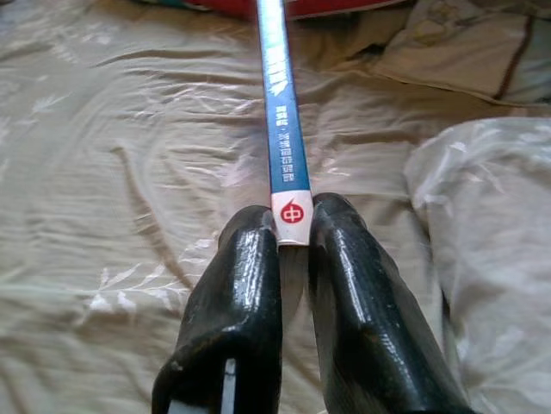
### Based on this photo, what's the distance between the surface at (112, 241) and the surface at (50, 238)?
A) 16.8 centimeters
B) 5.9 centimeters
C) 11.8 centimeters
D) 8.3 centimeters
D) 8.3 centimeters

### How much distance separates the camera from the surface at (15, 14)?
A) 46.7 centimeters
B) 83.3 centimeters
B) 83.3 centimeters

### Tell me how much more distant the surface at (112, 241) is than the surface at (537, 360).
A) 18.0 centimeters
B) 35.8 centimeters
A) 18.0 centimeters

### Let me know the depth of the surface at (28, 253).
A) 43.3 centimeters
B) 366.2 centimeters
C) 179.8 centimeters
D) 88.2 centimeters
A) 43.3 centimeters

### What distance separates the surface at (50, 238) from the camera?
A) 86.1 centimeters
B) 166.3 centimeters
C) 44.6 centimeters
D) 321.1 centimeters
C) 44.6 centimeters

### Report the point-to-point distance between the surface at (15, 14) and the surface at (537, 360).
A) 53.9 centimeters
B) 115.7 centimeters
B) 115.7 centimeters

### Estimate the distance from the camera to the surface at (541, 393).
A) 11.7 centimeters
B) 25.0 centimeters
B) 25.0 centimeters

